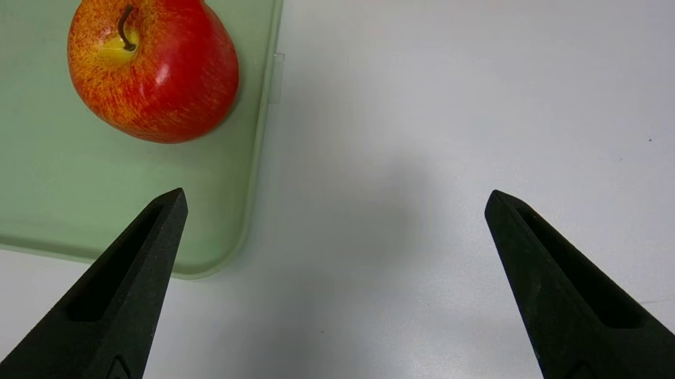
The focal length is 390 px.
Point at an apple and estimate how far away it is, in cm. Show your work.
Pixel: (153, 59)
Edge pixels: (69, 71), (238, 71)
Size in the image = 238 − 69 = 169 px
True size ≈ 8.0 cm
Distance = focal length × true size ÷ size in the image = 390 × 8.0 ÷ 169 = 18.5 cm
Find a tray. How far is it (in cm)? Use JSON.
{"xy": [34, 182], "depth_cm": 25.9}
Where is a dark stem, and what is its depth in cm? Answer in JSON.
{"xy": [129, 47], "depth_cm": 18.4}
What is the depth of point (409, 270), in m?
0.214
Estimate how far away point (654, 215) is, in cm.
19.6
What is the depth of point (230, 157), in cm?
23.6
